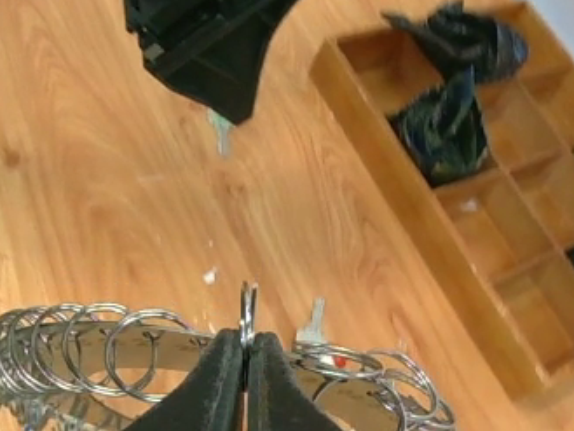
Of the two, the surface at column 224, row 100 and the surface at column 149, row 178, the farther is the surface at column 149, row 178.
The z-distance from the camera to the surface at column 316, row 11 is 0.698 meters.
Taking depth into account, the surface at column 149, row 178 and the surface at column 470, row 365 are 0.297 meters apart.
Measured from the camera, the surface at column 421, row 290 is 0.563 meters away.
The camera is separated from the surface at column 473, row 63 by 0.613 meters.
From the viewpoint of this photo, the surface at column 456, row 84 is 0.581 meters away.
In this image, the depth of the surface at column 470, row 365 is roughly 0.540 meters.
